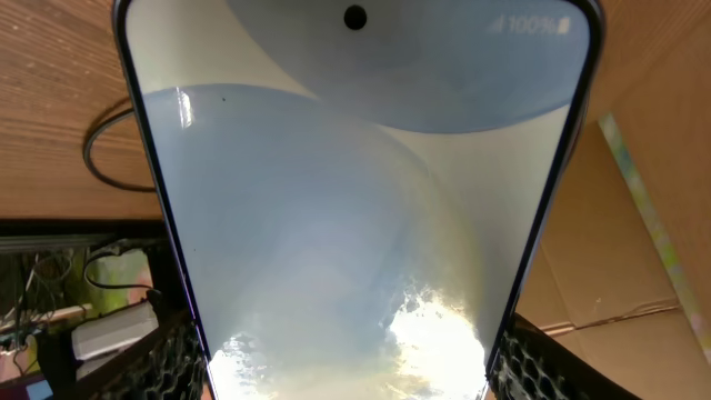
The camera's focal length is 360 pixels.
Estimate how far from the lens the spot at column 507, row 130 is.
The distance between the lens and the spot at column 507, row 130 is 63 mm.
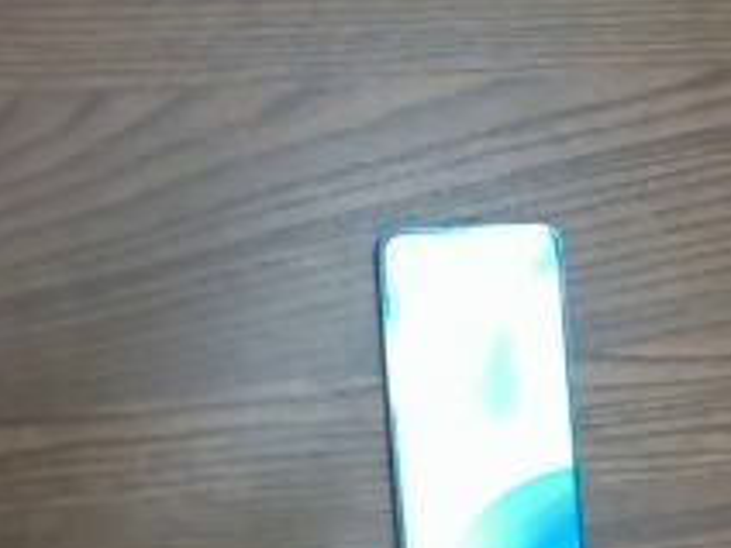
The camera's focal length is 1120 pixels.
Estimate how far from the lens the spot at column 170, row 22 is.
The distance between the lens and the spot at column 170, row 22 is 463 mm.
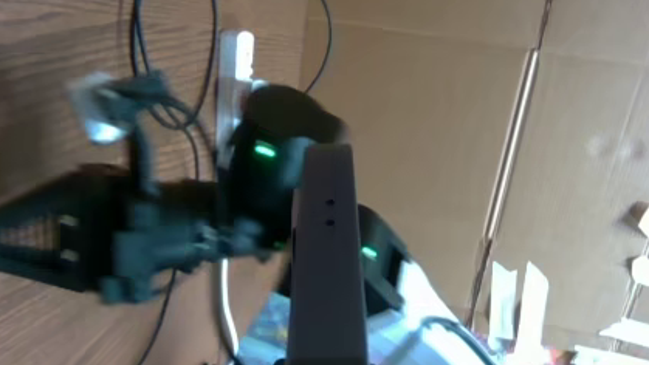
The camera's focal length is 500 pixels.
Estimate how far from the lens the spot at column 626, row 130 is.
The distance between the lens and the spot at column 626, row 130 is 931 mm.
